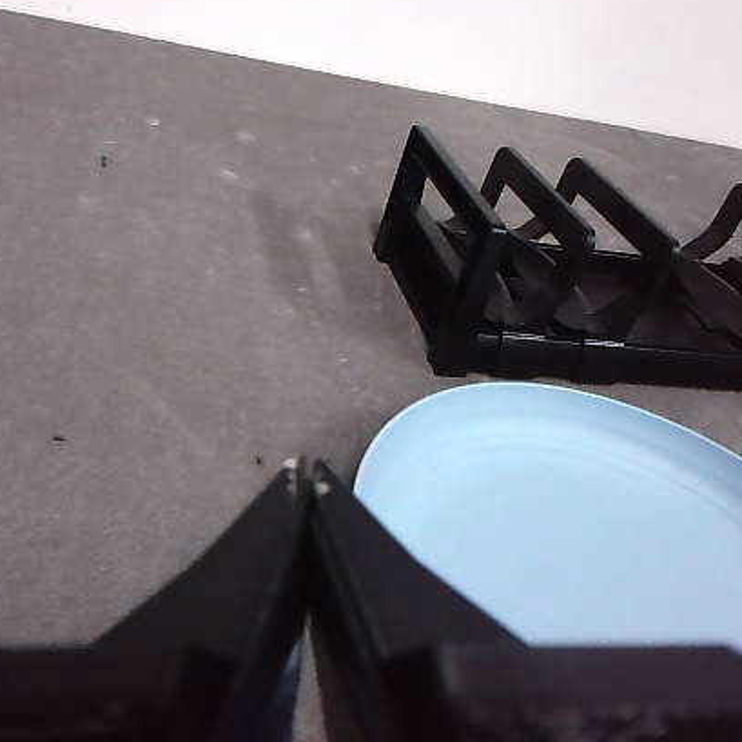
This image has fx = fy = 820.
To touch the blue plate located at (601, 528), the robot must shift its gripper 4.5 in right, 4.6 in down and 6.2 in forward.
In camera coordinates, the rack located at (637, 294) has a depth of 15.9 in.
Horizontally, the rack located at (637, 294) is offset from the gripper to the right.
